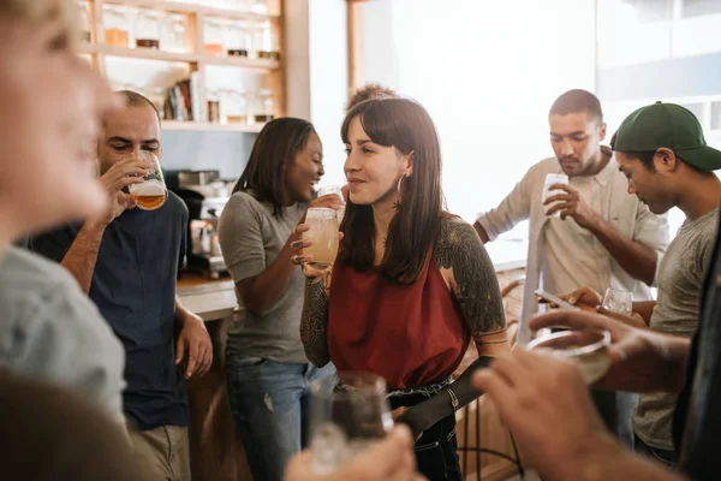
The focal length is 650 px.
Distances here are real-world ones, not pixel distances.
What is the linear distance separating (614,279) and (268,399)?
64.7 inches

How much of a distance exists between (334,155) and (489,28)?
5.03ft

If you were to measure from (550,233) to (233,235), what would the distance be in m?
1.54

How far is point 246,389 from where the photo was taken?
2418 mm

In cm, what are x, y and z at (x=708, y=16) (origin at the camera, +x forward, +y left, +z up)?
(351, -189, 122)

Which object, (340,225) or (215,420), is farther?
(215,420)

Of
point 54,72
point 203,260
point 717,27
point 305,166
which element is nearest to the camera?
point 54,72

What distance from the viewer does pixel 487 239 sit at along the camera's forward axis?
3.38 m

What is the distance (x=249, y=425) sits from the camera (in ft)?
7.92

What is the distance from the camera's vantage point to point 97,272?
189cm

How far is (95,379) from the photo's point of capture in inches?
27.5

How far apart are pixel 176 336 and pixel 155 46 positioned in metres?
3.13

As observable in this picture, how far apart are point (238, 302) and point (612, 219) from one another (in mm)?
1719

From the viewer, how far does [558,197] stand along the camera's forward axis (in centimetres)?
265

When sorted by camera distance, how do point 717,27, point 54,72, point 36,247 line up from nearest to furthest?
1. point 54,72
2. point 36,247
3. point 717,27

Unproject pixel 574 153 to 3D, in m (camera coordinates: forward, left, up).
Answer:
(2.99, -0.99, 0.40)

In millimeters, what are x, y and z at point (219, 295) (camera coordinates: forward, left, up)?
(3215, 702, -272)

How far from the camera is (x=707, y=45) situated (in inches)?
139

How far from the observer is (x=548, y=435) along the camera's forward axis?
2.67 ft

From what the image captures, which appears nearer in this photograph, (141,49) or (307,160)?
(307,160)

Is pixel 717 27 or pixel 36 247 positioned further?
pixel 717 27

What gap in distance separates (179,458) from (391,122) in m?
1.27

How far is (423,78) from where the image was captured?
5176mm
